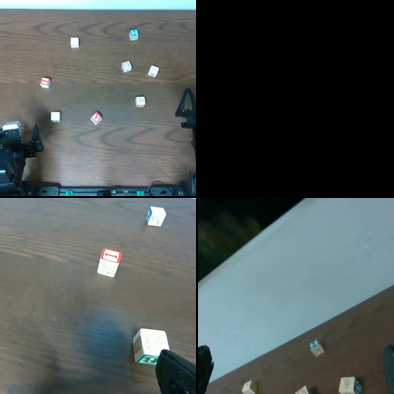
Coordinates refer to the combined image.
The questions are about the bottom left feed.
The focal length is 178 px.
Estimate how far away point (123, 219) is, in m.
0.413
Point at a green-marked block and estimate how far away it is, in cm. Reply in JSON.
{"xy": [150, 346], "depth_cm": 19.2}
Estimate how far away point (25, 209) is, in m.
0.413
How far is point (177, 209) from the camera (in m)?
0.469
